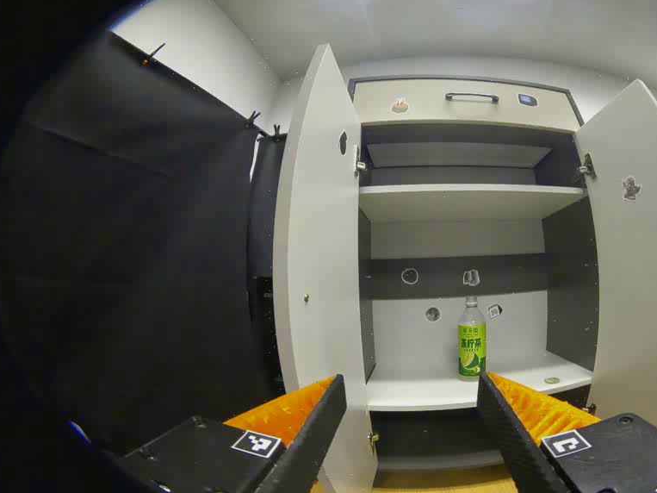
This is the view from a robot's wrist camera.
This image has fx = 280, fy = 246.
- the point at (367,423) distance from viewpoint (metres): 0.366
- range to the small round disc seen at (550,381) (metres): 0.329
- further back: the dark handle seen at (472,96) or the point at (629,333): dark handle seen at (472,96)
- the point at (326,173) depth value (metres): 0.298
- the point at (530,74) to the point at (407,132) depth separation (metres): 0.659
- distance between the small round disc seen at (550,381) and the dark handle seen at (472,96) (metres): 0.659
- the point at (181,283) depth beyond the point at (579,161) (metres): 0.405
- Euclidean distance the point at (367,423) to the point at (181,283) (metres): 0.668
